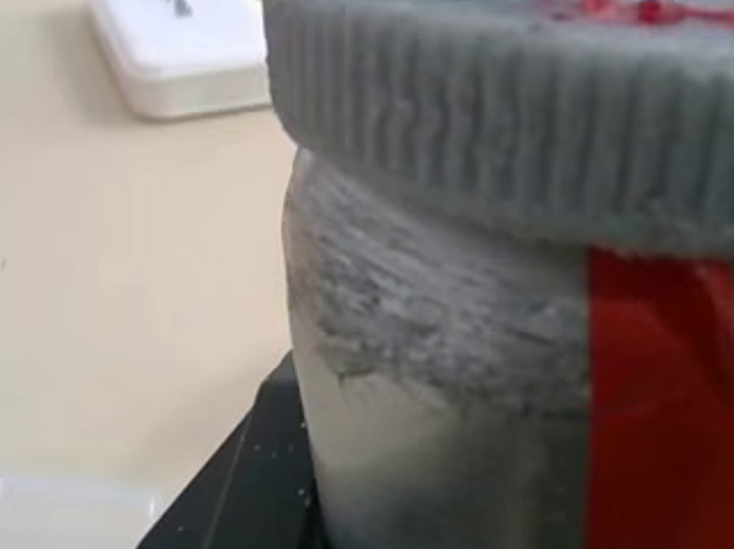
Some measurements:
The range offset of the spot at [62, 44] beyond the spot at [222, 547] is 0.416 m.
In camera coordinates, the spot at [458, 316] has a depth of 0.053 m.
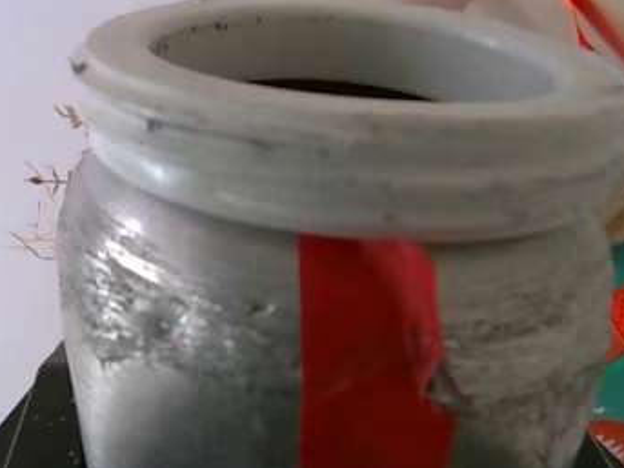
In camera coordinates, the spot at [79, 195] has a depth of 0.060 m.
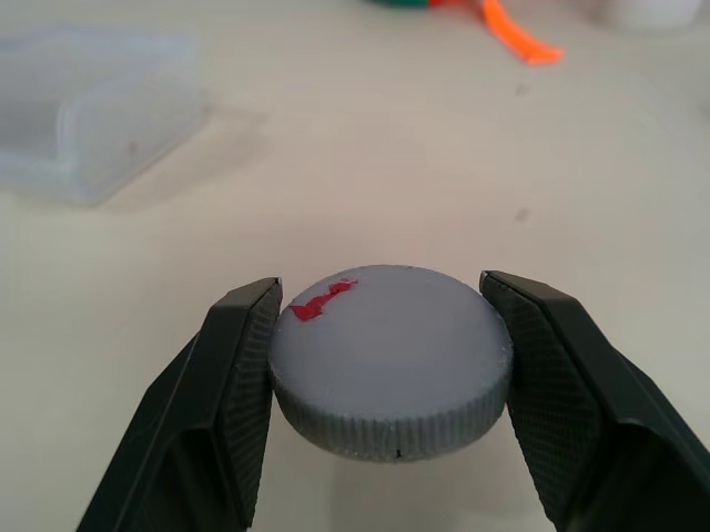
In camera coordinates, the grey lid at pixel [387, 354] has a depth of 0.078 m.
